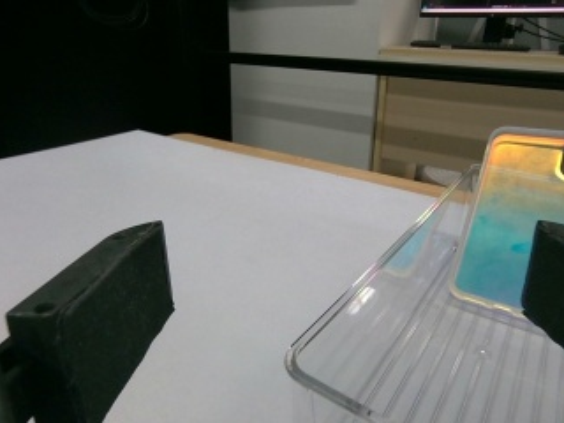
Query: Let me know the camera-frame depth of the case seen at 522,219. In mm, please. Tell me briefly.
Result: The depth of the case seen at 522,219 is 258 mm.
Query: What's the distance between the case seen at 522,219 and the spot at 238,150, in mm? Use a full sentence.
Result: Measured in 3D, the distance from the case seen at 522,219 to the spot at 238,150 is 485 mm.
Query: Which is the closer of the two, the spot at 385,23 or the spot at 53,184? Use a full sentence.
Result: For the spot at 385,23 versus the spot at 53,184, closer to the camera is the spot at 53,184.
